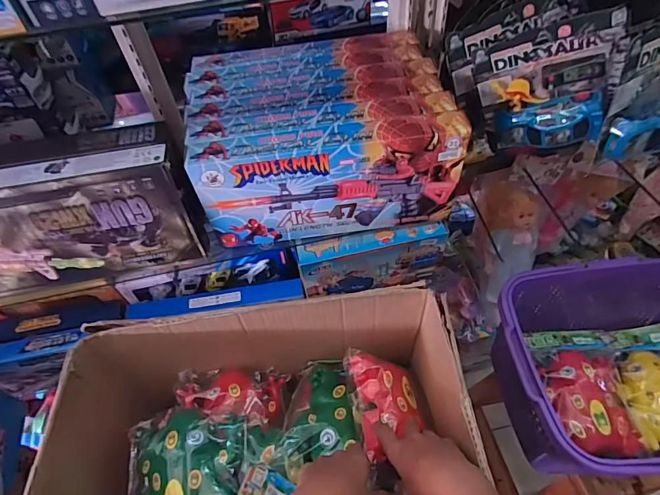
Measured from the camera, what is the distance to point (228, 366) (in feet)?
2.132

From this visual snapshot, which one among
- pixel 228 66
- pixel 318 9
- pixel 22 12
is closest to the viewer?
pixel 22 12

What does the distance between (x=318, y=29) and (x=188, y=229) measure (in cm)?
60.1

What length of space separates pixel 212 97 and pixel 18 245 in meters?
0.369

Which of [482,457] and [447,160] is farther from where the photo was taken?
[447,160]

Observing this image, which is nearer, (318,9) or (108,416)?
(108,416)

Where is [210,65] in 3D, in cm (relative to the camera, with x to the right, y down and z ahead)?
(-21.0, -31.9, 73.5)

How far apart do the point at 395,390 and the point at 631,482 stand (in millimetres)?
426

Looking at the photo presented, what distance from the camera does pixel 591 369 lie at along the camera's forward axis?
643mm

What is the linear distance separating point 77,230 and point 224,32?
593 mm

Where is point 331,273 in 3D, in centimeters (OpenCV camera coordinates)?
(0.2, 4.8, 77.7)

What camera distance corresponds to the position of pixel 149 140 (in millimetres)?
612

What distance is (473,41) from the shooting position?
25.55 inches

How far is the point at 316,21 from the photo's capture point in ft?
3.134

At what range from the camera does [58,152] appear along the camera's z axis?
2.792 ft

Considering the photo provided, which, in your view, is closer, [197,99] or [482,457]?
[482,457]

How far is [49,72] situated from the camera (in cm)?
83.5

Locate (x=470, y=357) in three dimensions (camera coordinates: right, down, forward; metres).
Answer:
(0.485, 0.379, 1.442)

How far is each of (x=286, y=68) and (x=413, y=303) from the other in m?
0.454

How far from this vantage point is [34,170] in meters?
0.572

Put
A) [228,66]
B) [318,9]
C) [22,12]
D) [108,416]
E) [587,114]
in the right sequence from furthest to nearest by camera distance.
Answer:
[318,9], [228,66], [587,114], [108,416], [22,12]

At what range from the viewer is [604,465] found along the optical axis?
50.5 centimetres

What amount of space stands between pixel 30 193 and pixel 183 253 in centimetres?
22.5
